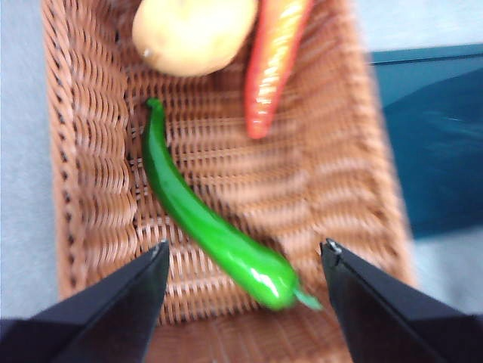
Shift the hand to face the potato: how much over and up or down (cm)? Return JSON. Count right and up as positive.
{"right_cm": -3.5, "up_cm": 8.3}
whats the distance to the pepper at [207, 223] from the gripper fingers
(in cm) Return JSON.
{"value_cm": 9.2}
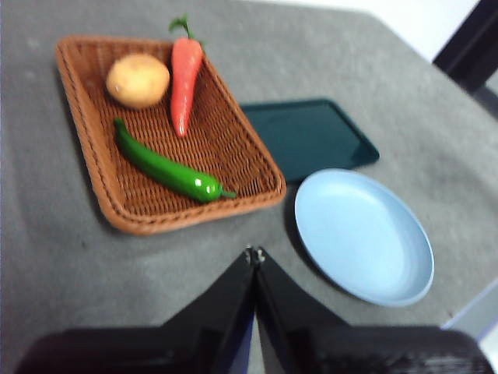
whats the distance to the basket at [102, 167] from the gripper fingers
(in cm) Return JSON.
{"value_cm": 25.8}
